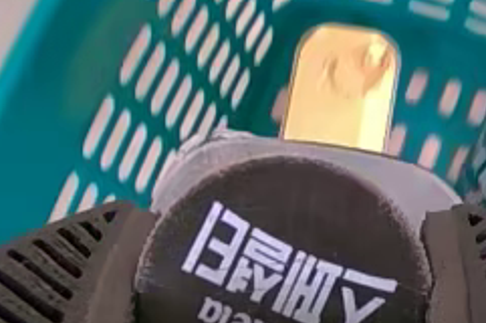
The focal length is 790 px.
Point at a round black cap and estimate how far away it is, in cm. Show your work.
Position in the image: (279, 285)
Edge pixels: (137, 291), (422, 315)
Size in the image = √((422 − 137)² + (315 − 291)²) = 286 px
Real size ≈ 3.7 cm
Distance from the camera = focal length × real size / size in the image = 790 × 3.7 / 286 = 10.2 cm
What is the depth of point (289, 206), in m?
0.104
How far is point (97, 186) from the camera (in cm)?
32.8
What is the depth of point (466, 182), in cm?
41.3
